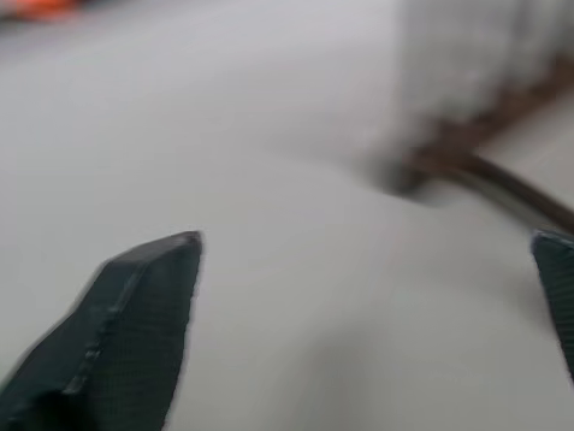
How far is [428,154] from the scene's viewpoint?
0.21 m

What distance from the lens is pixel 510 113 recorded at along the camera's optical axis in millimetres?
231

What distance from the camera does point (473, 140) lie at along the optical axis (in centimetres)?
22.2

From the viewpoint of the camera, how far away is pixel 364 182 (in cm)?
22.0

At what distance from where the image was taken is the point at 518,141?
22.8cm

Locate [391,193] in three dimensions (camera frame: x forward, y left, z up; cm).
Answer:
(21.4, -4.8, 1.0)

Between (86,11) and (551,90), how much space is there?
38.1 centimetres

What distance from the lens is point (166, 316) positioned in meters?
0.08

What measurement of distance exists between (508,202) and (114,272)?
0.17 m

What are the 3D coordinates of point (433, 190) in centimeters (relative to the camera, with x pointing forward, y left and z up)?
(21.2, -6.7, 1.1)

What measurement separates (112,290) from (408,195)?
0.533 feet

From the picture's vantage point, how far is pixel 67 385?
0.191 ft

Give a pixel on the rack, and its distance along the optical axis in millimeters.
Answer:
(507, 96), 233 millimeters

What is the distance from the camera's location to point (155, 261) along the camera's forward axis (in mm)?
79

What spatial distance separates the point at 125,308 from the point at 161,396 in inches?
0.80
